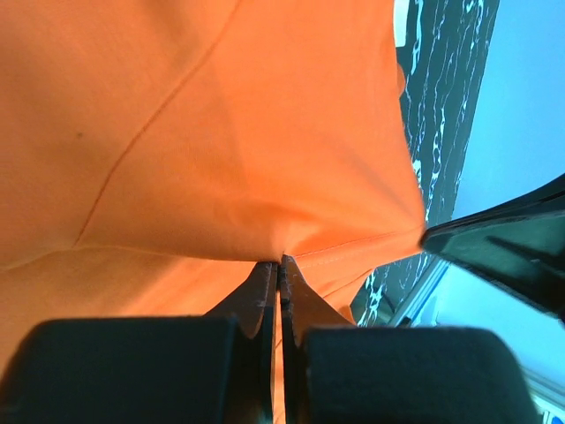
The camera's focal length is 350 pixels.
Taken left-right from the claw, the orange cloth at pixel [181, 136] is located 1.3 inches to the left.
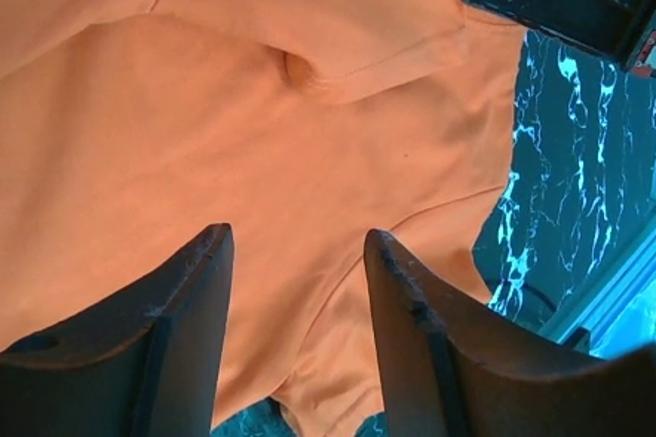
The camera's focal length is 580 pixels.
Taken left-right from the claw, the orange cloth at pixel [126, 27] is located 2.4 inches to the left.
